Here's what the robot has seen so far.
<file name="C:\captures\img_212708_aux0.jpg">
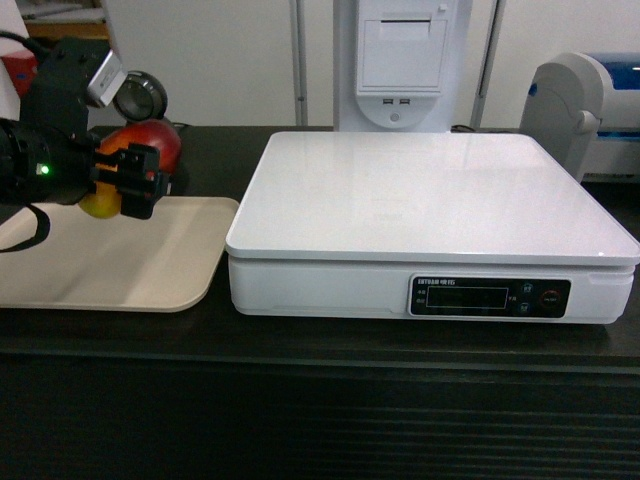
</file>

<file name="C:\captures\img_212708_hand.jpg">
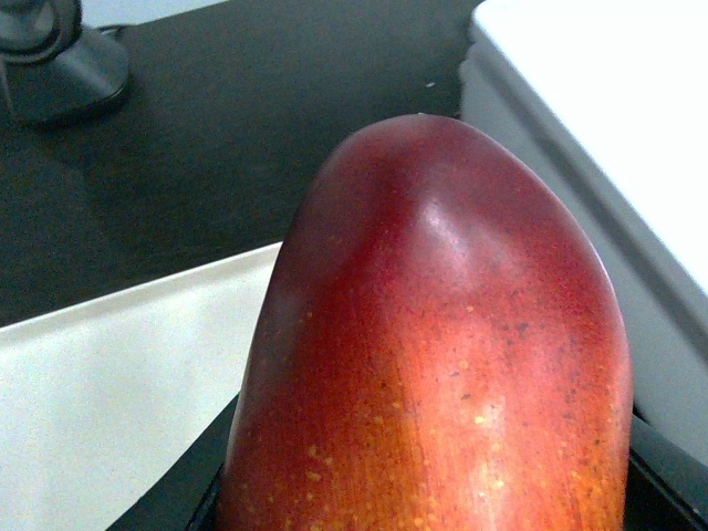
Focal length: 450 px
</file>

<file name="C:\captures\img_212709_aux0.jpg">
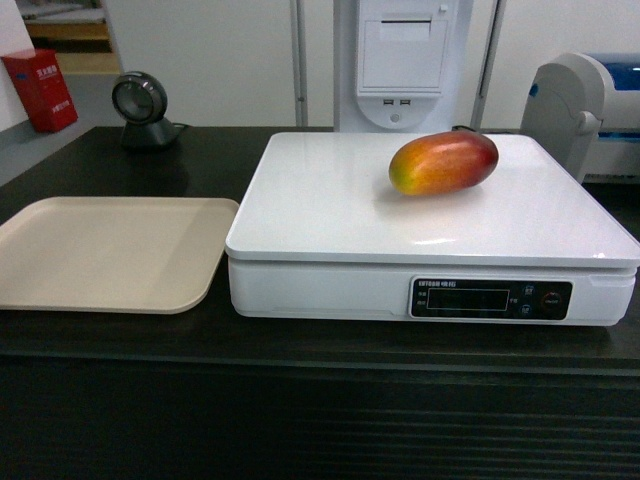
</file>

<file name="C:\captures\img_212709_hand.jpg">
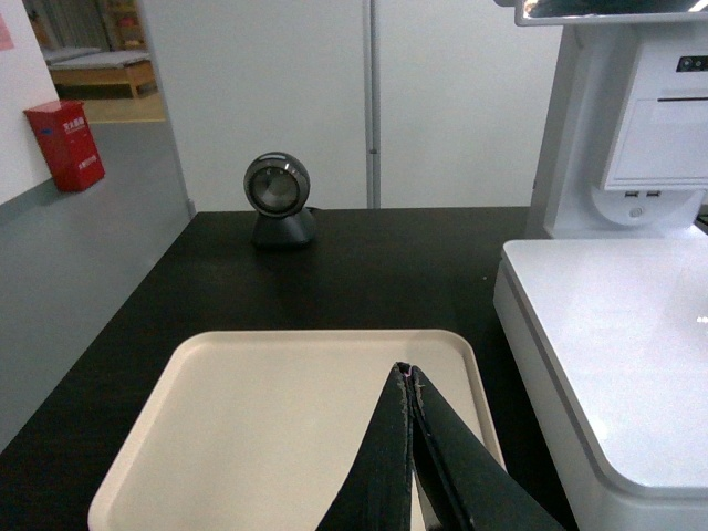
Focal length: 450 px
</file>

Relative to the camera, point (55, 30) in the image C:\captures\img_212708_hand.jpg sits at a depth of 34 cm.
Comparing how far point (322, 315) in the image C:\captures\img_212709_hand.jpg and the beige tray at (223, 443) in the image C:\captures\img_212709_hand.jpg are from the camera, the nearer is the beige tray at (223, 443) in the image C:\captures\img_212709_hand.jpg.
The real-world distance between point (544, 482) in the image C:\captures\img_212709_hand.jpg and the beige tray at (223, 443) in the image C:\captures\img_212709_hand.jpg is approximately 26 cm.
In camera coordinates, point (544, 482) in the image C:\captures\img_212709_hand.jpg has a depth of 33 cm.
